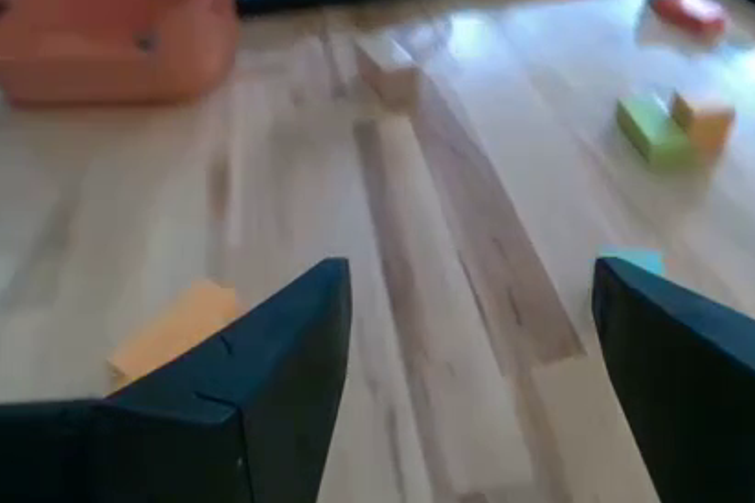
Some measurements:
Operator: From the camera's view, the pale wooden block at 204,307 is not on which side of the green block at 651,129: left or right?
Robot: right
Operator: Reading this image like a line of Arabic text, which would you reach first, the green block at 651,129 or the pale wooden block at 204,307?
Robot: the green block
